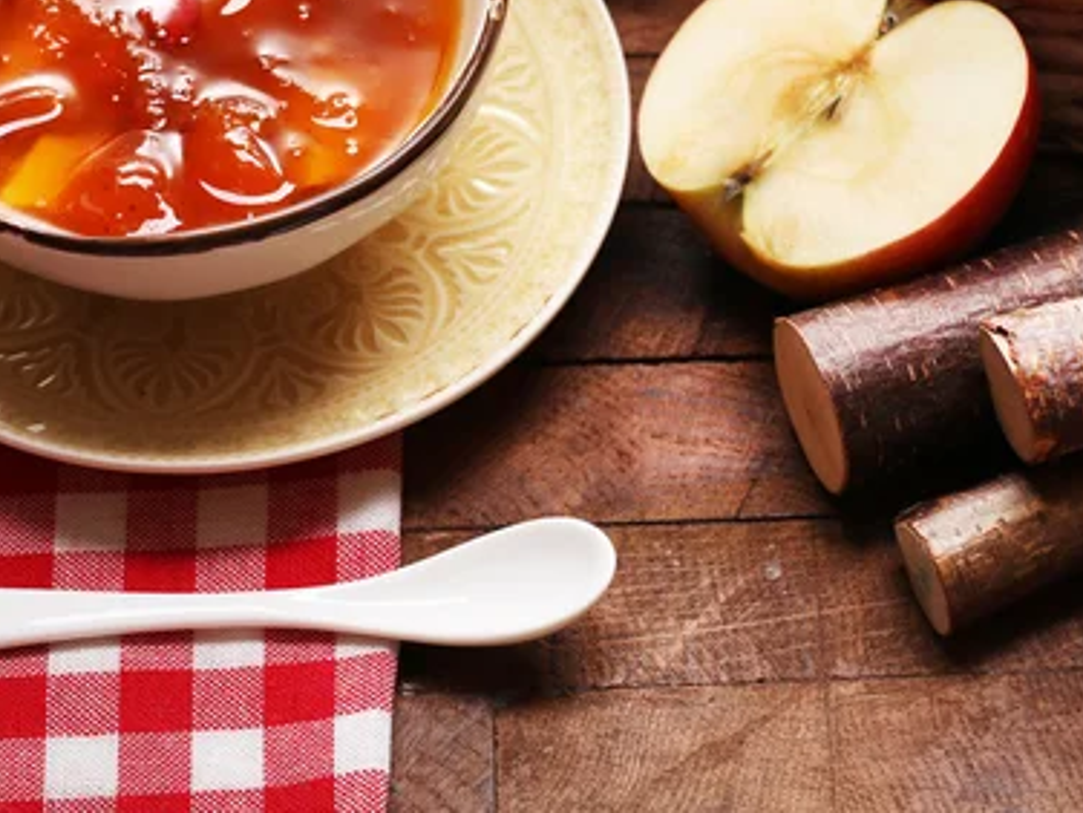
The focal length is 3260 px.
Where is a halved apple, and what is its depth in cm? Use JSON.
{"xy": [839, 122], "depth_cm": 61.7}
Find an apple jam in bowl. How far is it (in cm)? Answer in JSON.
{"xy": [171, 7], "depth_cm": 59.2}
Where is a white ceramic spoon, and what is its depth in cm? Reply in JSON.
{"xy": [381, 609], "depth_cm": 58.7}
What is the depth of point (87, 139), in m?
0.578
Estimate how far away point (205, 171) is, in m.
0.575
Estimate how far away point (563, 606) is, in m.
0.585
